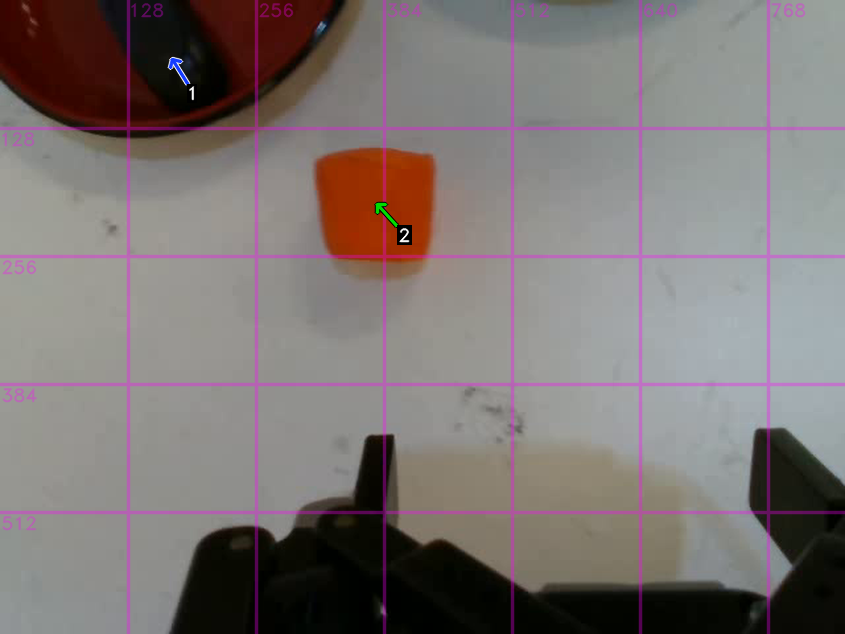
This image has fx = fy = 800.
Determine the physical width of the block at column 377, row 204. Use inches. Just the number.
2.1
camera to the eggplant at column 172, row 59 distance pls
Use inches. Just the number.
15.7
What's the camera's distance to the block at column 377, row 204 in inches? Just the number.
14.4
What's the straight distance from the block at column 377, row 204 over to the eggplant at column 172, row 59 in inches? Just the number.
5.2
